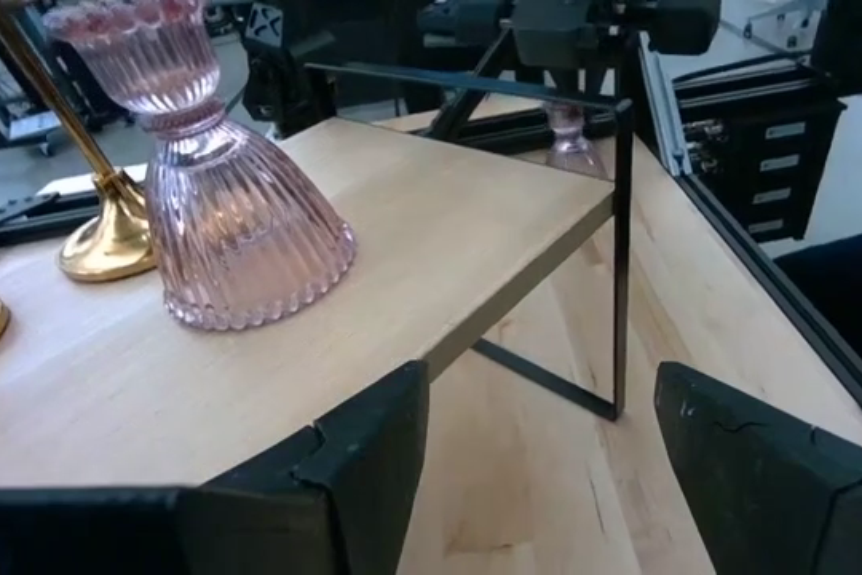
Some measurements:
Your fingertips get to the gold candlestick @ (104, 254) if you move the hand 16.5cm to the left, 0.1cm up and 9.7cm forward.
